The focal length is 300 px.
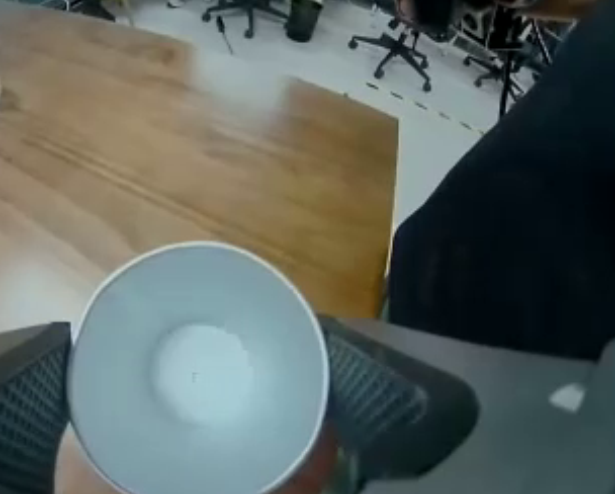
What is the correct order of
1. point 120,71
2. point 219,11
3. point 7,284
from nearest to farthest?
point 7,284 < point 120,71 < point 219,11

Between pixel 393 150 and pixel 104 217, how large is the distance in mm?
390

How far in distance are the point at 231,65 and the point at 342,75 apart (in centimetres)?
163.2

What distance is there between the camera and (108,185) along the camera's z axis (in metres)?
0.27

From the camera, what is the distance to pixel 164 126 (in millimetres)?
327

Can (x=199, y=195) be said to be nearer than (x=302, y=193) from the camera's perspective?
Yes

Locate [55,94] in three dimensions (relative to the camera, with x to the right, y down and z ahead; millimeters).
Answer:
(-341, -206, 286)

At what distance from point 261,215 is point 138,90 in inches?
10.17

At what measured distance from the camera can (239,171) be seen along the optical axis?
33.6 centimetres

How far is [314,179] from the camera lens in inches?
14.51

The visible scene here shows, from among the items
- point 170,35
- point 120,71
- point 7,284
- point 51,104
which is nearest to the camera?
point 7,284

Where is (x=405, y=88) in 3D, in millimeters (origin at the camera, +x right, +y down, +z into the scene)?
(717, -1008, 1951)

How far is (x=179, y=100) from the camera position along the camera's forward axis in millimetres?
354

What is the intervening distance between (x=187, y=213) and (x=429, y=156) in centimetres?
167.8

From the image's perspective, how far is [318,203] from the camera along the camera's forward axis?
13.96 inches

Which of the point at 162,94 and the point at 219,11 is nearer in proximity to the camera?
the point at 162,94

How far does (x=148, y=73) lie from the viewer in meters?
0.36

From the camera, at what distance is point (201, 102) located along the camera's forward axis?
1.195 ft

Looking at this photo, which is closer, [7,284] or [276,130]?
[7,284]

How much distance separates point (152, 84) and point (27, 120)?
19.0 cm

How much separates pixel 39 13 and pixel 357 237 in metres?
0.75

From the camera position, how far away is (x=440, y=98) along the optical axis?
203.0cm

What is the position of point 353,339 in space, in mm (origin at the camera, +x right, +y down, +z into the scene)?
(13, 26, 92)
